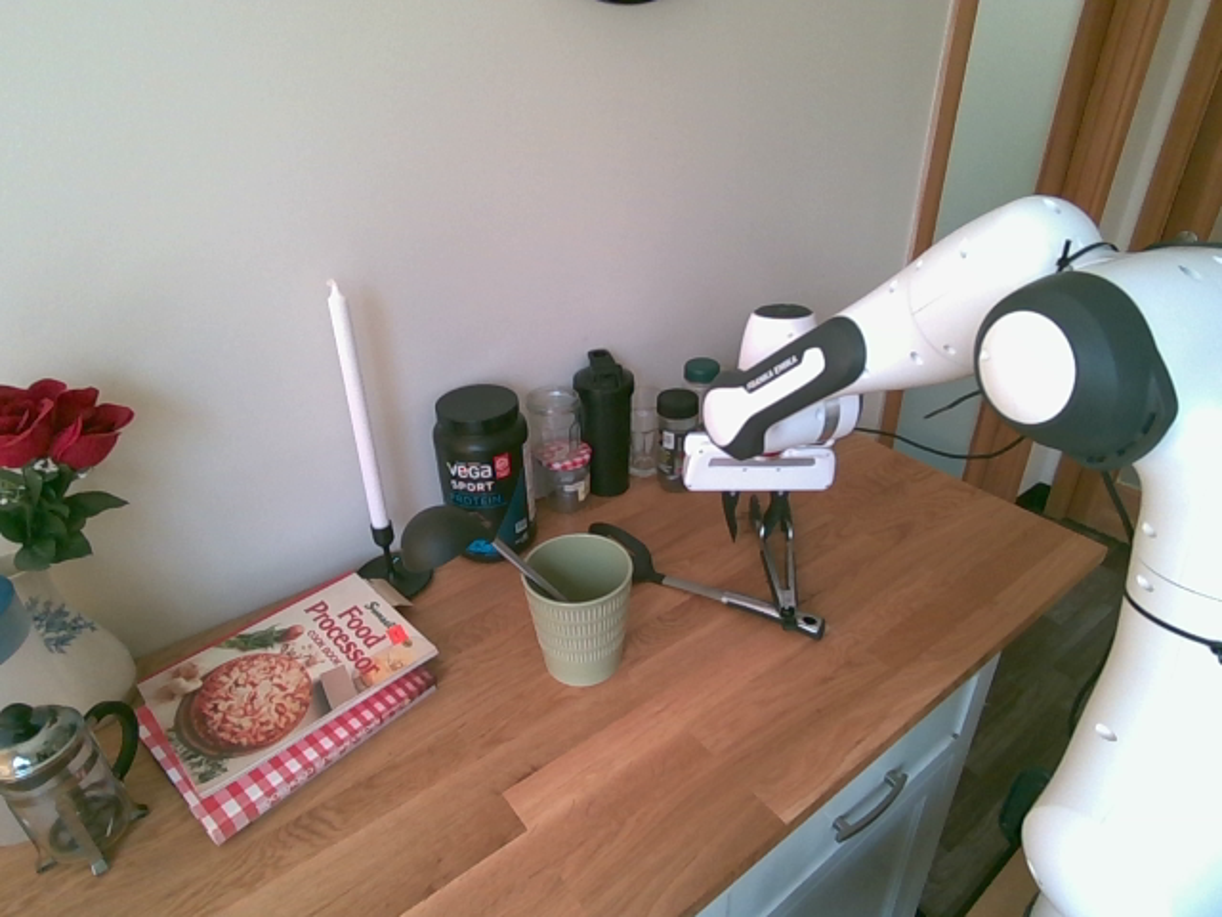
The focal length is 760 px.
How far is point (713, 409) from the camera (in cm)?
81.3
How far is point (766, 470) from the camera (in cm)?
99.2
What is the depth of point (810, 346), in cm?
67.6
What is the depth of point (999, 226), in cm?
52.4
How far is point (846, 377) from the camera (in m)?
0.653
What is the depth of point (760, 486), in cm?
100.6
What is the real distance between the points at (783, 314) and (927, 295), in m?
0.288
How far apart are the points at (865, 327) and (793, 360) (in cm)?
7.7
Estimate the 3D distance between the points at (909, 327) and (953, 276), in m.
0.061
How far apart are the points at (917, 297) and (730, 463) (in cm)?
42.7
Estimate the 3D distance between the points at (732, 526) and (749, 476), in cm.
9.1
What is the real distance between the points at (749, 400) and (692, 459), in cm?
22.7
